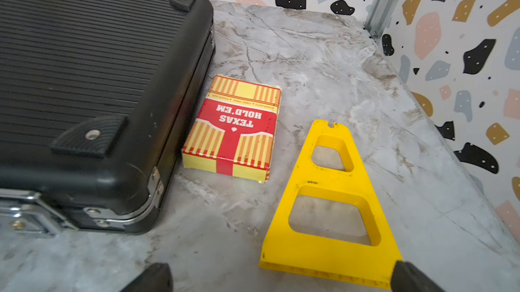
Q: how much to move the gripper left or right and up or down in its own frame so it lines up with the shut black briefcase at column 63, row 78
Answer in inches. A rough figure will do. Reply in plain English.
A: Shift 5 in left and 2 in up.
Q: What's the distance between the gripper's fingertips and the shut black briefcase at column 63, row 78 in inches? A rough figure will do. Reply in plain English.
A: 7 in, roughly.
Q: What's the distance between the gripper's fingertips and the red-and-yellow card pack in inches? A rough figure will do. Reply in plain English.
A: 5 in, roughly.
